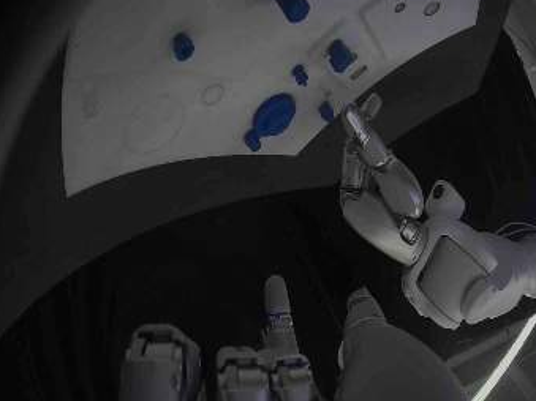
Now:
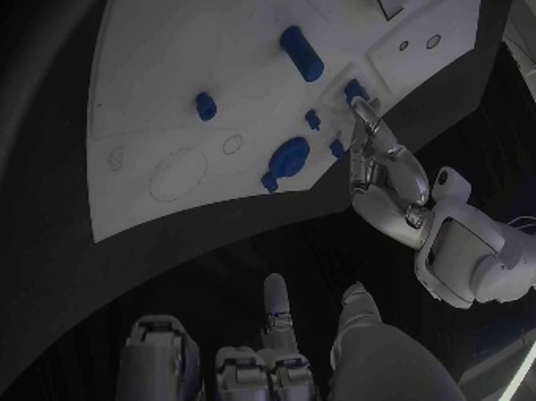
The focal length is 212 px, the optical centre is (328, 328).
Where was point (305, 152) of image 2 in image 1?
[292, 110]
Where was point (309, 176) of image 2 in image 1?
[295, 138]
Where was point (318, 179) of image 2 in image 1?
[305, 144]
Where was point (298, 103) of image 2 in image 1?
[284, 55]
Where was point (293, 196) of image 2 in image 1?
[277, 160]
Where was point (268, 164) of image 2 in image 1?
[251, 121]
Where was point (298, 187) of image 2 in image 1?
[283, 150]
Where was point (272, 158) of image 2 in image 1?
[256, 114]
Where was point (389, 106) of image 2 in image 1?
[383, 73]
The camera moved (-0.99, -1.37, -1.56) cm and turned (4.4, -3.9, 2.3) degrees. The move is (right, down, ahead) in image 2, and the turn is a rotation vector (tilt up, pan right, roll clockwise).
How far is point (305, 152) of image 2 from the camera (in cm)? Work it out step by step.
Match in image 1: (292, 110)
Lens distortion: too large to triangulate
Depth ≈ 25.7 cm
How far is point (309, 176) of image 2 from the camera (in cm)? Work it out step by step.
Match in image 1: (295, 138)
Lens distortion: too large to triangulate
Depth ≈ 36.5 cm
